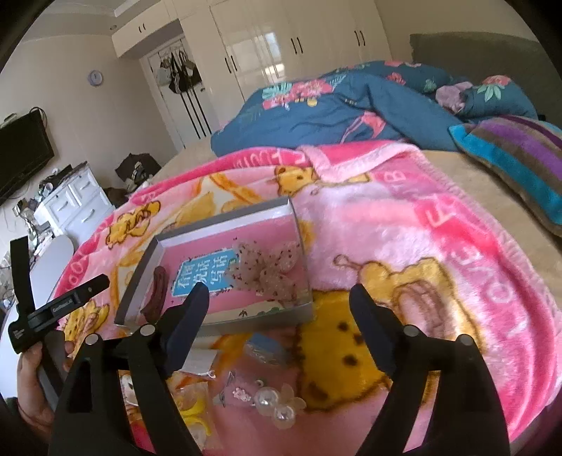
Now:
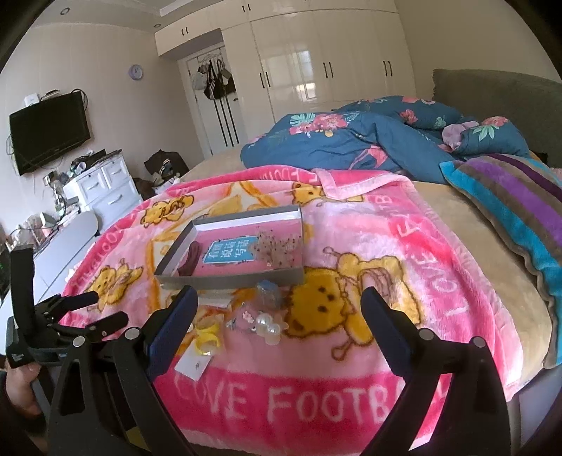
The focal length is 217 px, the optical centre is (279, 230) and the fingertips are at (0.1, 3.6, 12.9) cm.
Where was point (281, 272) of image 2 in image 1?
[279, 314]
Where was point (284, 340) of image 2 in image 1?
[301, 418]
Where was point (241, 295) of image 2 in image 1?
[227, 348]
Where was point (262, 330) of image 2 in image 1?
[267, 411]
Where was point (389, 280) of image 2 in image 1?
[436, 300]
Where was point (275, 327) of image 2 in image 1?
[285, 411]
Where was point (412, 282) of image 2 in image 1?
[465, 296]
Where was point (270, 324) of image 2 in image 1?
[278, 407]
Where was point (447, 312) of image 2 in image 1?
[509, 331]
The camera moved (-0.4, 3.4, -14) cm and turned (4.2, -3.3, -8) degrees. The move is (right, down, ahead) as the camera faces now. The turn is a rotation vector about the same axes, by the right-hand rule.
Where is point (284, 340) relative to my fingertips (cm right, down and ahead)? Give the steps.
In image 1: (301, 418)
Lens distortion: too large to triangulate
Depth ≈ 26.8 cm
Right of the camera ≈ 0.7 cm
Down from the camera ≈ 15.1 cm
From the fingertips = (right, down, depth) − fingertips = (0.7, 15.1, 26.8) − (0.1, 3.6, 12.9) = (0.6, 11.5, 13.9) cm
Between the fingers? no
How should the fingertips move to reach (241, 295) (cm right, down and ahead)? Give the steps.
In image 1: (227, 348)
Lens distortion: too large to triangulate
Depth ≈ 36.0 cm
Right of the camera ≈ -6.6 cm
Down from the camera ≈ 11.2 cm
From the fingertips = (right, down, depth) − fingertips = (-6.6, 11.2, 36.0) − (0.1, 3.6, 12.9) = (-6.7, 7.6, 23.1) cm
Between the fingers? no
